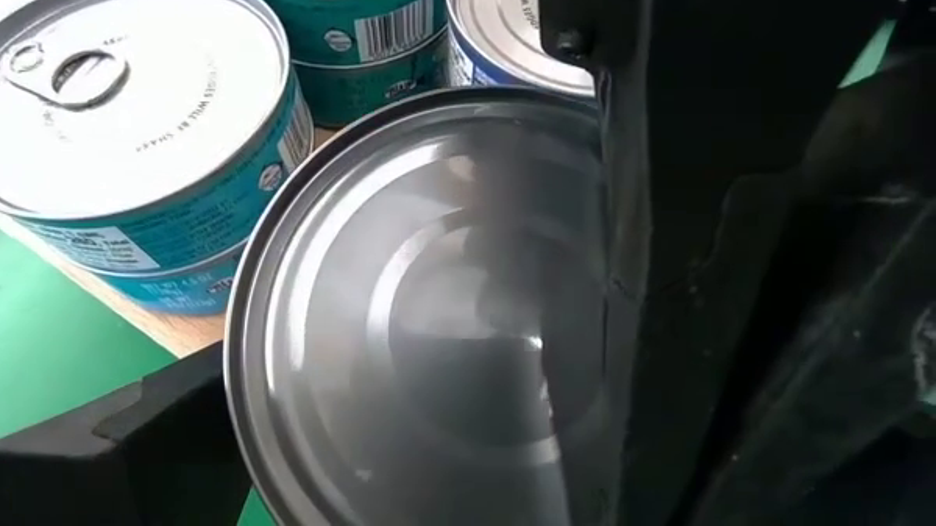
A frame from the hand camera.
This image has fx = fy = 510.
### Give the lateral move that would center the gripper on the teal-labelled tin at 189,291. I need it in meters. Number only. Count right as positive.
-0.083

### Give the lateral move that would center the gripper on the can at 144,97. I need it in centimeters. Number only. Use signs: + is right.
-8.6

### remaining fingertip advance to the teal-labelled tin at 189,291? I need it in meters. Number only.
0.037

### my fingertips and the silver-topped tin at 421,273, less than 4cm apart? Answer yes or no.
Yes

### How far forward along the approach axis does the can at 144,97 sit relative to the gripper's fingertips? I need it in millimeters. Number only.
37

